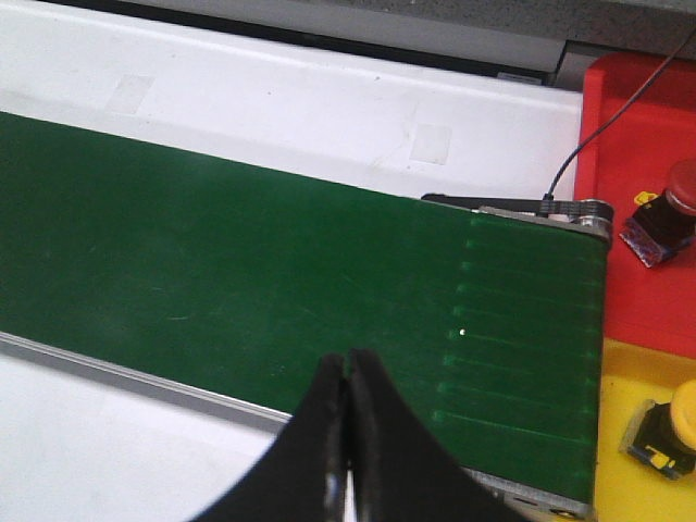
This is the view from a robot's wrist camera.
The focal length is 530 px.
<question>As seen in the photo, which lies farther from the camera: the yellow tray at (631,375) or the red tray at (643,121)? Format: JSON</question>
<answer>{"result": "red tray"}</answer>
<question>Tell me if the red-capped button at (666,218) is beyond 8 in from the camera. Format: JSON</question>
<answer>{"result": true}</answer>
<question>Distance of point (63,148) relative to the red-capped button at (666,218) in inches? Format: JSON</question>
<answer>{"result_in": 15.9}</answer>
